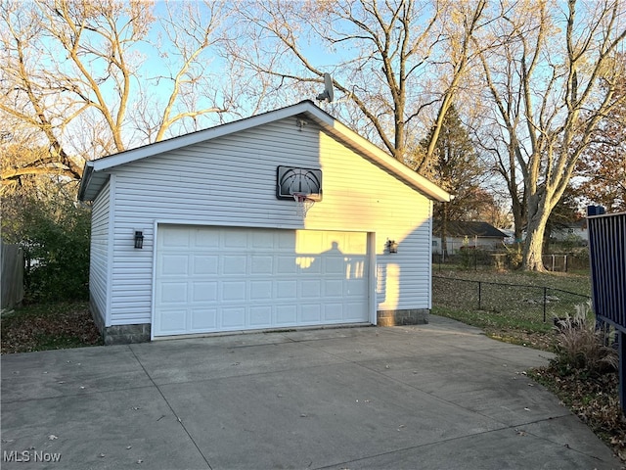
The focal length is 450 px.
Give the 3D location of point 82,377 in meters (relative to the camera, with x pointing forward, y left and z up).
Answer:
(5.90, 3.04, -1.88)

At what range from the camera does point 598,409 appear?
4.67 metres

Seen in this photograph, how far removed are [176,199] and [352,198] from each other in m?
3.82

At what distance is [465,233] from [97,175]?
131ft

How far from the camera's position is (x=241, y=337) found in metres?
8.68

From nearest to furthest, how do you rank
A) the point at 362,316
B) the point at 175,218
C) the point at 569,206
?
the point at 175,218 < the point at 362,316 < the point at 569,206

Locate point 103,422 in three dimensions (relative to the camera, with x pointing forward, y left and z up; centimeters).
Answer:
(439, 206, -184)

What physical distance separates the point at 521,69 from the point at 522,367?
20.7m

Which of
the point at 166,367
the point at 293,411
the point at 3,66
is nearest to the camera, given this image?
the point at 293,411

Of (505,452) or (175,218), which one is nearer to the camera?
(505,452)

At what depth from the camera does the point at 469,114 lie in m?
24.6

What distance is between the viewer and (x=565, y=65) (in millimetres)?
21328

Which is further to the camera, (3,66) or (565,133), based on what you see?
(565,133)

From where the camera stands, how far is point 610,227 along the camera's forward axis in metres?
4.96

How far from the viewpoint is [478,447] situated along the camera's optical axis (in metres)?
3.97

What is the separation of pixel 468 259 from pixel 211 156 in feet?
62.1

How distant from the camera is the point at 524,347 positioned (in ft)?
27.6

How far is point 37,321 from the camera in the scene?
10.1 m

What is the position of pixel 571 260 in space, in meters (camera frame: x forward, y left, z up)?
(26.89, -15.57, -1.56)

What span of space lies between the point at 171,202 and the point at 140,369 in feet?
10.6

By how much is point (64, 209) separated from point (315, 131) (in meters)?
10.2

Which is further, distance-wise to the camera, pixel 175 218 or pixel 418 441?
pixel 175 218

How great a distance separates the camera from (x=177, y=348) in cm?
770
